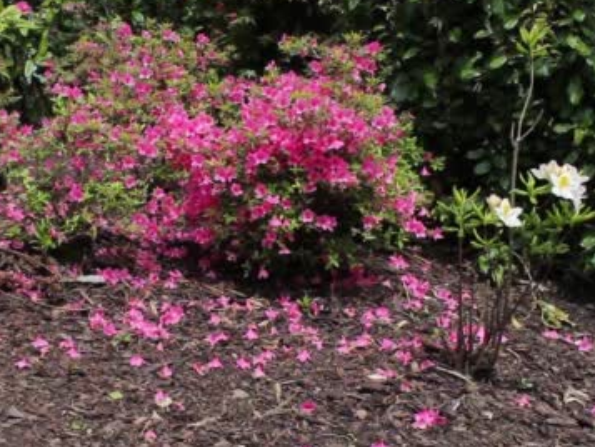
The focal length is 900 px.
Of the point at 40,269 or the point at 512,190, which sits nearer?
the point at 512,190

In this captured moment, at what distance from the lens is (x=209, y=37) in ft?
18.5

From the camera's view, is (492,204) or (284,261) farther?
(284,261)

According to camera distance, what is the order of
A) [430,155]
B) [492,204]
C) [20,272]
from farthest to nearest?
[430,155], [20,272], [492,204]

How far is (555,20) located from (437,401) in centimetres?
173

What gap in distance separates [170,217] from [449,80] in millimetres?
1376

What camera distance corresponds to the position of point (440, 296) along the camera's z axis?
370 centimetres

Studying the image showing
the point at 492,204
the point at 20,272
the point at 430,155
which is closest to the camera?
the point at 492,204

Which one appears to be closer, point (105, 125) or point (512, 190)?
point (512, 190)

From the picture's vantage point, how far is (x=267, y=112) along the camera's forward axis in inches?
134

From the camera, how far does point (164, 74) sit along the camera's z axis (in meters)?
4.48

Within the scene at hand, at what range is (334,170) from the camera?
10.9ft

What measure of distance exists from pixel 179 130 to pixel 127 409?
1272mm

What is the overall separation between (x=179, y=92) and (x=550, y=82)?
5.67 ft

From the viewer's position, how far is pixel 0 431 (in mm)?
2549

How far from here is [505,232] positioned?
13.2ft

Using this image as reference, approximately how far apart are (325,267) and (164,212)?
0.71m

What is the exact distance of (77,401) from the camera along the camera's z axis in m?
2.73

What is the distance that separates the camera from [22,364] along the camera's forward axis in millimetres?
2872

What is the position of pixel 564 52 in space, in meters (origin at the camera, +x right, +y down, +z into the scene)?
(1.08, -0.69, 3.74)

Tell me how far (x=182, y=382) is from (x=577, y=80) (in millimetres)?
2023

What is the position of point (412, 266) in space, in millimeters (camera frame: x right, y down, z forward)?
(498, 185, 3947)

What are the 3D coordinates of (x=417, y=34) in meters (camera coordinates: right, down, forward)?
(0.54, -0.86, 4.13)
